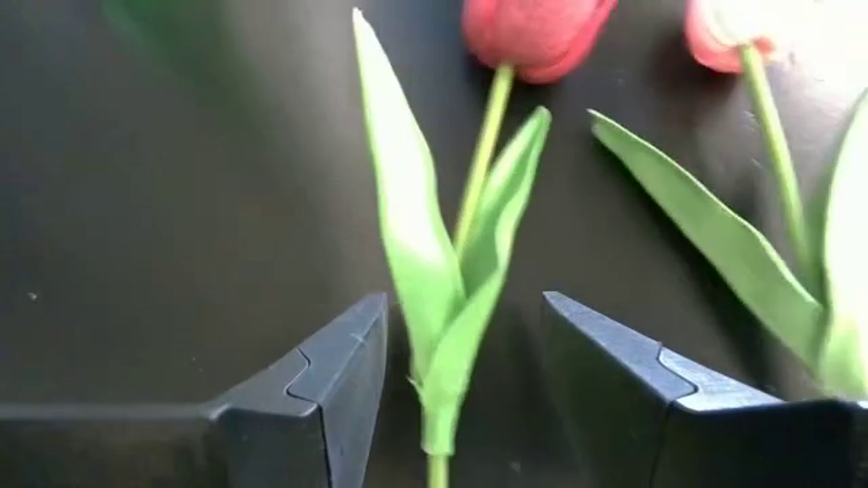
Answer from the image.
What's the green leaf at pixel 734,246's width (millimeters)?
Approx. 13 mm.
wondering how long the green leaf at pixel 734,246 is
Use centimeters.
Approx. 6.9 cm.
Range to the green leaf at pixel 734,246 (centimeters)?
Approx. 11.5 cm.
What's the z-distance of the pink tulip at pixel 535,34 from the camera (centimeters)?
Approx. 11.9 cm.
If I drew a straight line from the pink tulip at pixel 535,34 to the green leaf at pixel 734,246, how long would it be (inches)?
Approx. 3.1 in.
